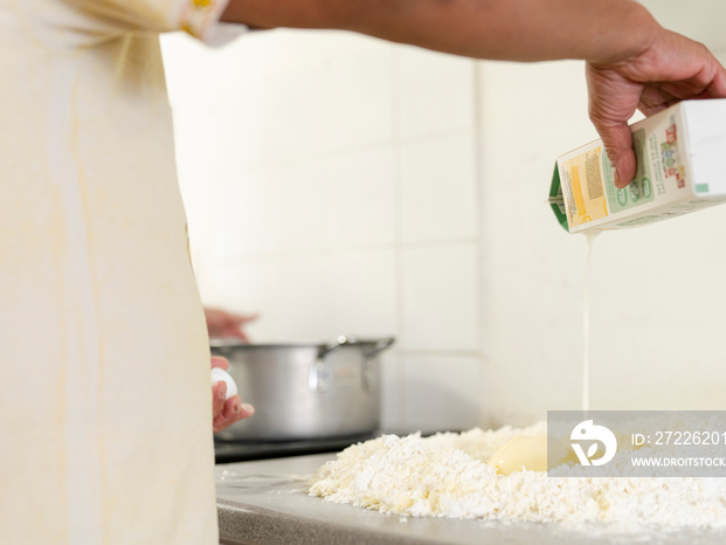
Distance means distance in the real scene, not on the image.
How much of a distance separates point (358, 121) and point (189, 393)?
41.5 inches

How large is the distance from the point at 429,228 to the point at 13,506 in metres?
0.98

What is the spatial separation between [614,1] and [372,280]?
38.5 inches

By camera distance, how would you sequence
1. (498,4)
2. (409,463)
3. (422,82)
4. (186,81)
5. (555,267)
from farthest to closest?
(186,81) > (422,82) > (555,267) > (409,463) > (498,4)

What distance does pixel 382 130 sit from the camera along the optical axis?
4.82 feet

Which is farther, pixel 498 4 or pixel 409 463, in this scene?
pixel 409 463

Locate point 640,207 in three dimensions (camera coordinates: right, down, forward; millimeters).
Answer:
(227, -53, 664)

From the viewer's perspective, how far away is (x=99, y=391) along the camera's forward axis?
489 mm

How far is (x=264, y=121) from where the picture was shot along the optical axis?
5.54 feet

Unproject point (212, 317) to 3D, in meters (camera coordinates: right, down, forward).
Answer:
(-0.27, 0.08, 1.47)

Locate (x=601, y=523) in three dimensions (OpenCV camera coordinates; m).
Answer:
(0.18, 0.19, 0.61)

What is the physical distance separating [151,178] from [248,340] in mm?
996

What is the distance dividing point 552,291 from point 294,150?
0.66 metres

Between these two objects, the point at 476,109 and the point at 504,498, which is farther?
the point at 476,109

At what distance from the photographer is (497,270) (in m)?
1.28

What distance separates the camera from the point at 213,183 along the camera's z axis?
180cm

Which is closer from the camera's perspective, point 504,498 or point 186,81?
point 504,498

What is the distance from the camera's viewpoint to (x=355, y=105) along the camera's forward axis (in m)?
1.52

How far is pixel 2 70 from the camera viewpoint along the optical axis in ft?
1.59

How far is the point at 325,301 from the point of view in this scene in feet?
5.08

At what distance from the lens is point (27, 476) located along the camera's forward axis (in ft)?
1.57

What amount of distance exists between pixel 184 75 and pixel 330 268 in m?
0.68

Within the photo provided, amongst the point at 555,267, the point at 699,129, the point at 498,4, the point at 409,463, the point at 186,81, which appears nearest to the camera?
the point at 498,4
